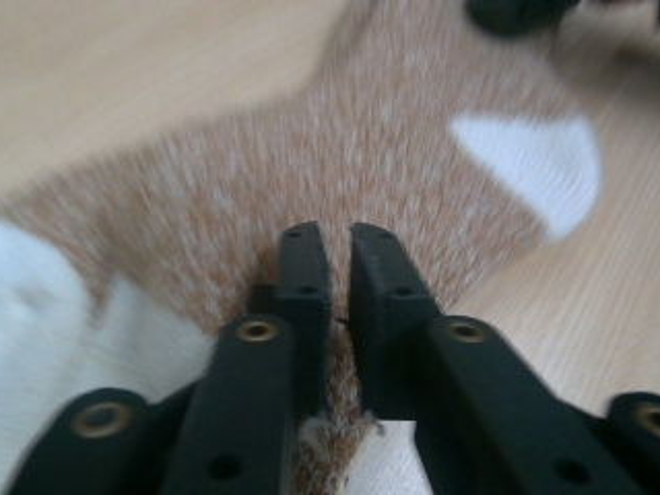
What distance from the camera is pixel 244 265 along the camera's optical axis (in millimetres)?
113

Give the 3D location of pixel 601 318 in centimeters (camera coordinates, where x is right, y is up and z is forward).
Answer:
(9.4, -2.5, 16.3)

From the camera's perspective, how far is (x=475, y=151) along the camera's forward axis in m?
0.166

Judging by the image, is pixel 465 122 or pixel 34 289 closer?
pixel 34 289

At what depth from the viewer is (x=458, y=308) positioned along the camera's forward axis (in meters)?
0.150

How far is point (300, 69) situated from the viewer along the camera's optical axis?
0.195m

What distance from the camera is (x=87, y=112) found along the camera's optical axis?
0.157 m

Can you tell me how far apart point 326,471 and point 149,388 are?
41 mm

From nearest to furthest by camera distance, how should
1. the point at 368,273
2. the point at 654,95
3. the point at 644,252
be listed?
the point at 368,273 → the point at 644,252 → the point at 654,95

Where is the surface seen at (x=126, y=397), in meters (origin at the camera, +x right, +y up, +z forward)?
(-0.028, -0.021, 0.059)

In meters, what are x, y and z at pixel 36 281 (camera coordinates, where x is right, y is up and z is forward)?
(-0.074, -0.009, 0.106)

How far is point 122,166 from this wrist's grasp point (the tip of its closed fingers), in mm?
73

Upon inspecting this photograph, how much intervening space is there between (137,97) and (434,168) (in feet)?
0.374

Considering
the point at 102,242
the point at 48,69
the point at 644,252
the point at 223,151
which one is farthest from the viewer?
the point at 644,252

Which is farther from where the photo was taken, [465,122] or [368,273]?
[465,122]

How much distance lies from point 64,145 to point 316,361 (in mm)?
126

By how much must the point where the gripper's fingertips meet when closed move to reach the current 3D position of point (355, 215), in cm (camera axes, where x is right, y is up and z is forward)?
(0.7, 1.7, 2.1)

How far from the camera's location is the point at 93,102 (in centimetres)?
16.0

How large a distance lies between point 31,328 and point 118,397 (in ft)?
0.236

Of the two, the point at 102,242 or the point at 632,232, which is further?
the point at 632,232

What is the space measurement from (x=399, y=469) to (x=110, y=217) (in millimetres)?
103

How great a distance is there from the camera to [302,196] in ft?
0.457

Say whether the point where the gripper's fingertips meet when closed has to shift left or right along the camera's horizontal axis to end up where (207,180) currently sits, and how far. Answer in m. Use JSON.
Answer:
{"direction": "left", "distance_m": 0.036}

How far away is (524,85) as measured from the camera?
188 mm

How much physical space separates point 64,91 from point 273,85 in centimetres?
8.0

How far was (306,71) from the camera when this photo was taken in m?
0.194

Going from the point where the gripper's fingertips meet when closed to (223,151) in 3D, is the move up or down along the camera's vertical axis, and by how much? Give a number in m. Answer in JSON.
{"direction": "up", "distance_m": 0.038}
